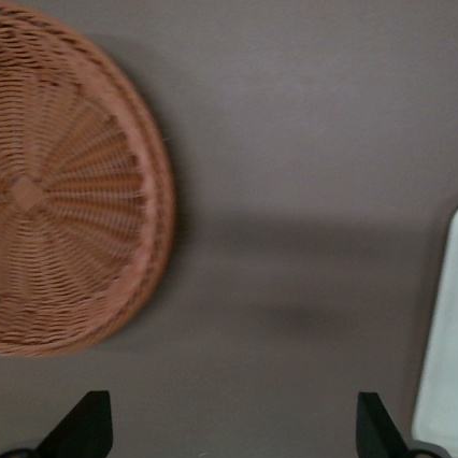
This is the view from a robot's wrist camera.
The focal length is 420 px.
Test item: indicate whether the basket at (30, 194) is located left or right of the gripper.
Answer: left
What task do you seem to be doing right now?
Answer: The task isn't clear from this photo alone, but my open gripper is above a grey surface with items on it.
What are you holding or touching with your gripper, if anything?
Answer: Nothing that I can see.
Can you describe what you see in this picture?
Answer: A round, reddish-brown woven basket sits at the left on a plain grey surface, with the edge of a pale, smooth object at the right and two dark gripper fingers at the bottom.
